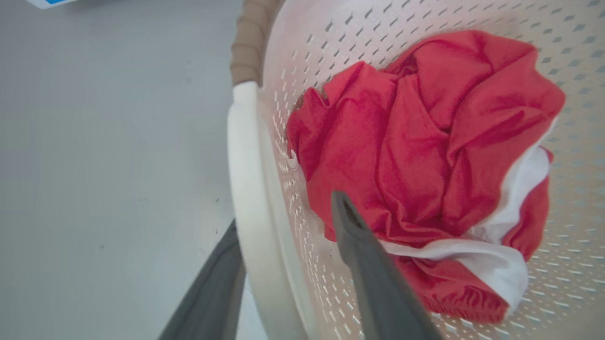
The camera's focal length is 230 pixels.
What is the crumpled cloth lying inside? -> The cloth is lying inside a pale basket with small holes in its sides.
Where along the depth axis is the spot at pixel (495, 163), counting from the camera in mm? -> Roughly 139mm.
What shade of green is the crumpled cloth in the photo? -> The crumpled cloth isn't green; it is red with some white parts.
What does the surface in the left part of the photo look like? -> It is a plain, smooth grey surface.
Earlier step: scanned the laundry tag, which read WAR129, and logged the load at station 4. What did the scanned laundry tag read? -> The laundry tag read WAR129.
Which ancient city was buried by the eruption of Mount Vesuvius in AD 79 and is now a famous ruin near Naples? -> The city was Pompeii.
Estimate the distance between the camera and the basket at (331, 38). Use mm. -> Roughly 139mm.
